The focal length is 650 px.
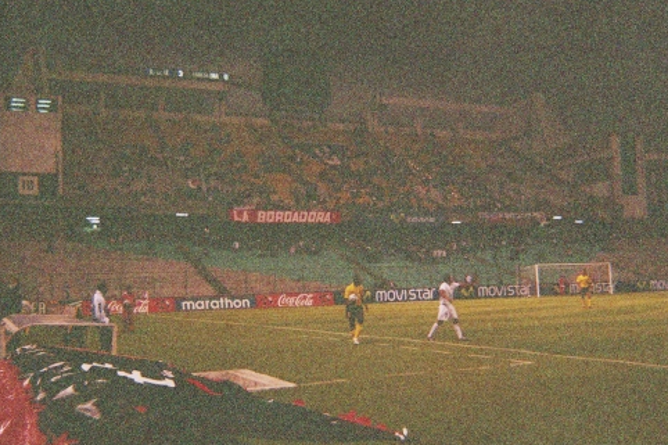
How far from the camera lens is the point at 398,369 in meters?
13.1

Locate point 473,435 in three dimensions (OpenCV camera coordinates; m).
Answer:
(1.59, 2.44, 7.43)

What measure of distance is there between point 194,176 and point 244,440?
41.9 metres

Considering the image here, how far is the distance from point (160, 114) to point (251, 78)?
851 centimetres

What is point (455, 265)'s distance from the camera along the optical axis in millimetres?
49867

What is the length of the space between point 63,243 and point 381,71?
101 feet

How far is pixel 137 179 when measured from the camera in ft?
141

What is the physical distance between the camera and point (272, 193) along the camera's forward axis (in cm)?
4659

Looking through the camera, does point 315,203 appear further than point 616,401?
Yes

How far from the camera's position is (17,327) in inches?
383

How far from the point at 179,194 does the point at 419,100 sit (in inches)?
956

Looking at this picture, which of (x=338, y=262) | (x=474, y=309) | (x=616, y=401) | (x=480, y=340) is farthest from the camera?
(x=338, y=262)

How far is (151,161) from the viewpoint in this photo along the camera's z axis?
147 feet

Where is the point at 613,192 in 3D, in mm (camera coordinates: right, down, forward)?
(24289, -2656, 56748)

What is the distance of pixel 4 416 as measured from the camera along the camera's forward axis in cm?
429

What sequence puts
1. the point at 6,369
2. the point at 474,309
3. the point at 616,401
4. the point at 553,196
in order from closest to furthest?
the point at 6,369
the point at 616,401
the point at 474,309
the point at 553,196

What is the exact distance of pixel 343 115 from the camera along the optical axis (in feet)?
191

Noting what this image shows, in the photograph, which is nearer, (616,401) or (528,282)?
(616,401)

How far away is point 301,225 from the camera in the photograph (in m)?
49.3

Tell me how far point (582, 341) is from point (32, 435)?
52.3ft

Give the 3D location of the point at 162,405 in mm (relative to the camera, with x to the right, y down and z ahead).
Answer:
(-1224, 1308, 4621)

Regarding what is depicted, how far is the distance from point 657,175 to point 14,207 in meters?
56.4

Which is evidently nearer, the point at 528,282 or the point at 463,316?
the point at 463,316
